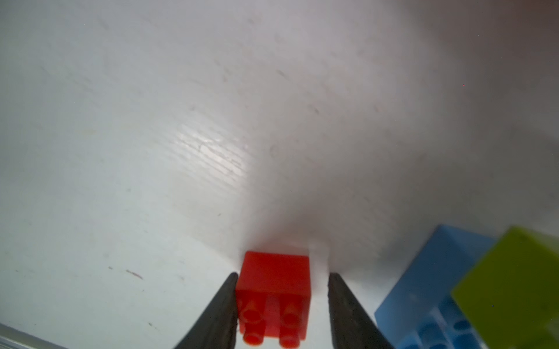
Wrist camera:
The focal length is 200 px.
Please report the distance between the fingertips and the lime green brick.
That's about 0.078 m.
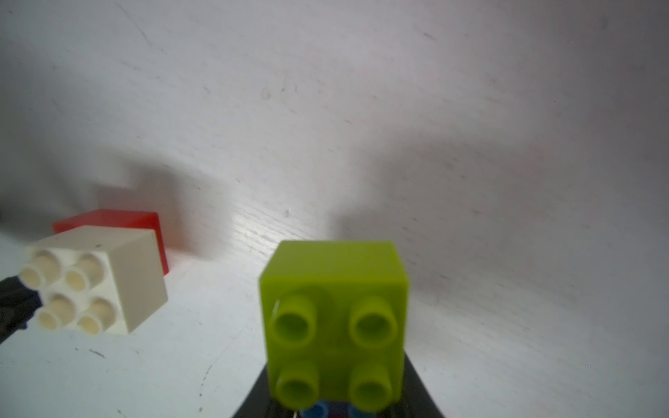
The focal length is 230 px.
Please report the distance between the fingertips and the lego at <91, 270>.
That's about 0.089 m.
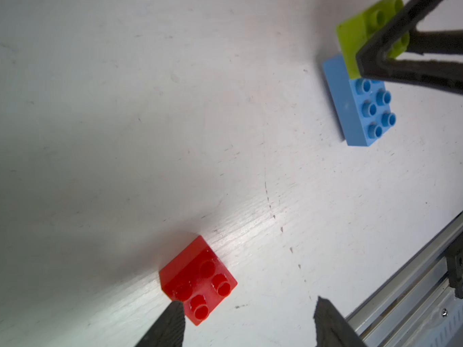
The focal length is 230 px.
Please report the distance between the fingertips and the blue brick at <360, 97>.
That's about 0.144 m.
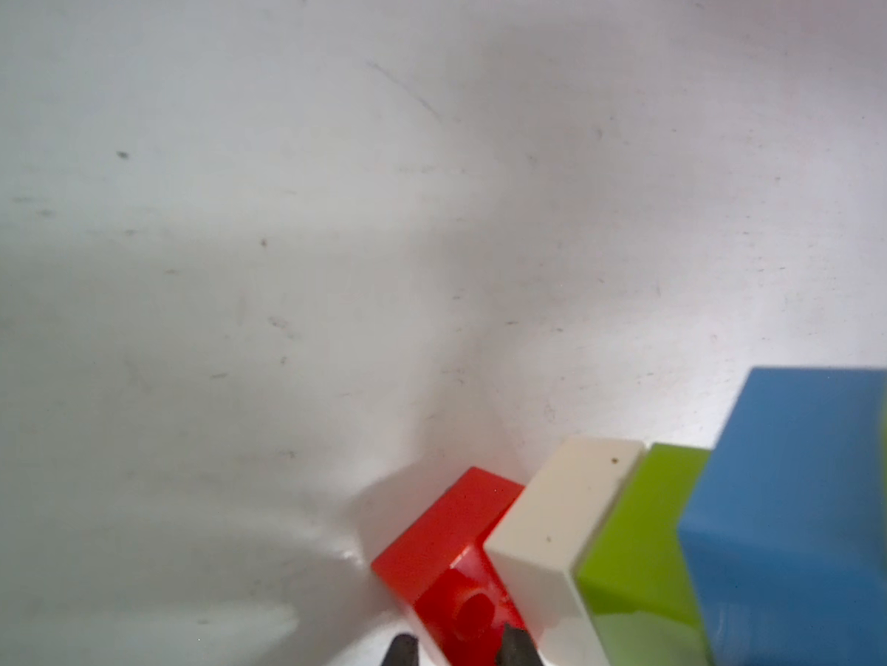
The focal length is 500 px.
Please report the distance between the fingertips and the lego at <436, 571>.
That's about 0.019 m.
